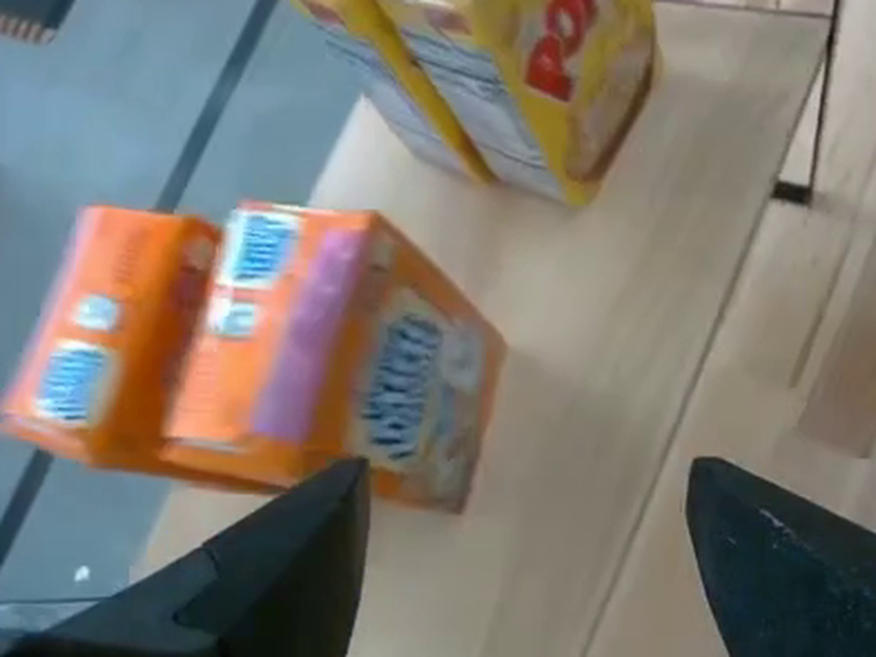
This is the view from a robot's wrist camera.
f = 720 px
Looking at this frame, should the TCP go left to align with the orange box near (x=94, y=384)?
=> yep
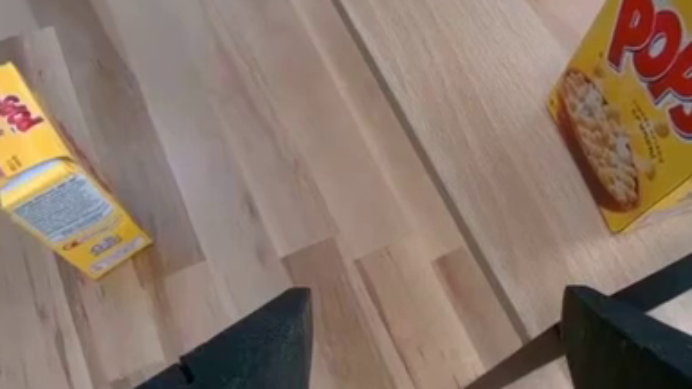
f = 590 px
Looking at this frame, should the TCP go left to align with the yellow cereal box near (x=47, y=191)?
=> yep
